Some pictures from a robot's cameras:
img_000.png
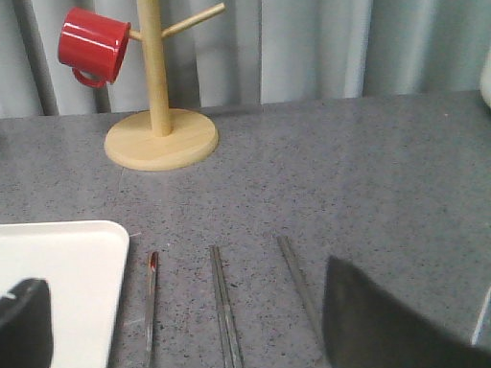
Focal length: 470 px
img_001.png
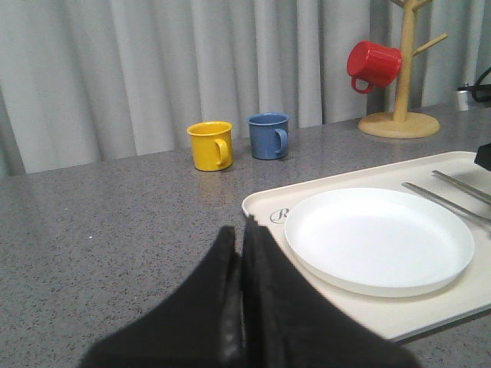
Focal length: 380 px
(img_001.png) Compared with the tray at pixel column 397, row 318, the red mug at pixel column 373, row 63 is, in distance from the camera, farther.
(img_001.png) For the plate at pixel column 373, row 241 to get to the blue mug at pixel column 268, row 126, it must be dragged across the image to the left.
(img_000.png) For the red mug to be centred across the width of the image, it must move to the right.
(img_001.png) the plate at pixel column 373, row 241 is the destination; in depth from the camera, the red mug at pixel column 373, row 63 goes closer
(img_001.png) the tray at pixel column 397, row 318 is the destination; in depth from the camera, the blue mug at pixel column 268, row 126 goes closer
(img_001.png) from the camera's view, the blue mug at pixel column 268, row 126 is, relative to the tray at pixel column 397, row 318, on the left.
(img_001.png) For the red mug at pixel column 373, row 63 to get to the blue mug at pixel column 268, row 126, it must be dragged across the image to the left.
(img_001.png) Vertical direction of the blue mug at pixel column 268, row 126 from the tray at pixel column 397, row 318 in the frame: up
